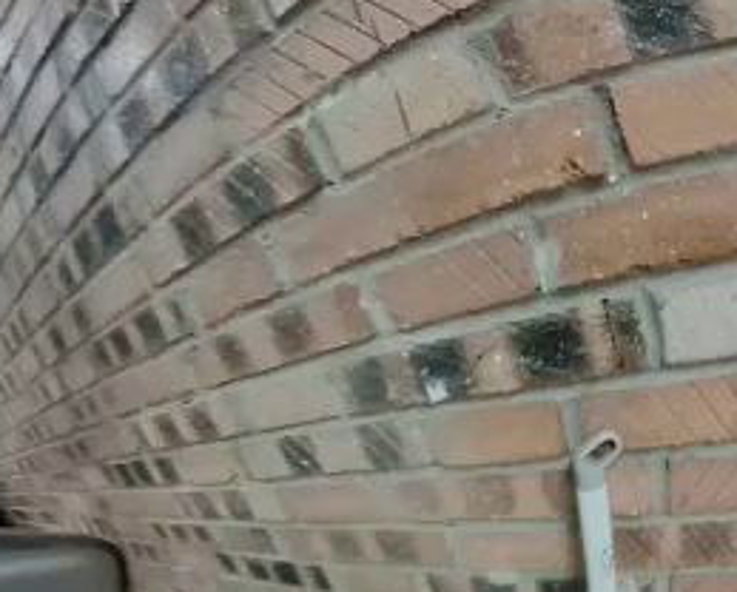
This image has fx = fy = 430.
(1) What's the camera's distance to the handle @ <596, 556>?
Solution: 0.275 m
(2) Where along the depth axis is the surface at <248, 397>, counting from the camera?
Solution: 0.413 m
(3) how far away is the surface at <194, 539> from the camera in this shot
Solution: 0.555 m
